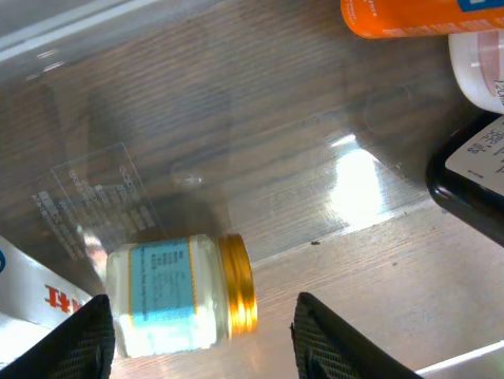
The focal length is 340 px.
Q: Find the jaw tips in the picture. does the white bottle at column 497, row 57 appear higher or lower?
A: In the picture, the white bottle at column 497, row 57 appears higher than the jaw tips.
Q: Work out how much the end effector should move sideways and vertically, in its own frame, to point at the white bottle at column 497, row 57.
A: You'd move 9.4cm to the right and 6.3cm up.
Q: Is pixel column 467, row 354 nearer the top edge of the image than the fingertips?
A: No.
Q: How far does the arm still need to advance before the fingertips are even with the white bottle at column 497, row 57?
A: Roughly 4.5cm ahead of the tips.
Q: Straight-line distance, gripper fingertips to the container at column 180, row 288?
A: About 2.3cm.
